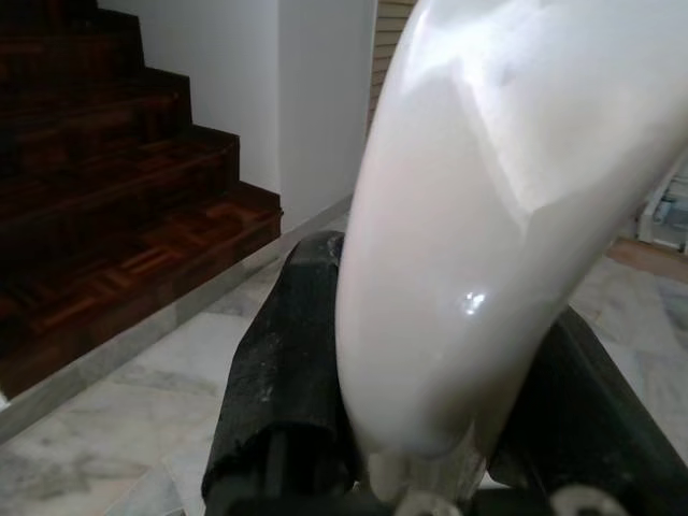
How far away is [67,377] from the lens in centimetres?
92.3

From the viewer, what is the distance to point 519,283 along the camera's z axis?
6.0 centimetres

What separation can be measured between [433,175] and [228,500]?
0.182 feet

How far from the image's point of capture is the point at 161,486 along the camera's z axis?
0.824 meters

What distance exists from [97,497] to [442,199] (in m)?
0.994

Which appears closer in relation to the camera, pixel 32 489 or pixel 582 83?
pixel 582 83

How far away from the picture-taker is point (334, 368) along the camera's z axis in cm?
6.1

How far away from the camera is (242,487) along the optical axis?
0.206 ft

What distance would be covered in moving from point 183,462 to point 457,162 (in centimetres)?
96.4

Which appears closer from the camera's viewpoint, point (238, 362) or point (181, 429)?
point (238, 362)

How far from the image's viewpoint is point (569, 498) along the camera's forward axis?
6.6 cm

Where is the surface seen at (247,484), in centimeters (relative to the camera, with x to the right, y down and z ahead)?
(-1.4, 3.3, 6.2)

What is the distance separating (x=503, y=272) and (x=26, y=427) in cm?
112.2

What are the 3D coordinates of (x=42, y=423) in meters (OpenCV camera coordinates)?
(-0.626, 0.355, 0.907)

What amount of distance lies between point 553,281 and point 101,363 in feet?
3.674

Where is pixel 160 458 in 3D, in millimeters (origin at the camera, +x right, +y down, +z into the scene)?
(-363, 409, 864)

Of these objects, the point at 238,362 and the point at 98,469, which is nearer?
the point at 238,362

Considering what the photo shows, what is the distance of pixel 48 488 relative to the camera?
81.5cm

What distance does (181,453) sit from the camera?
873 mm

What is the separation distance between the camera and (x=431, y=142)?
2.44 inches
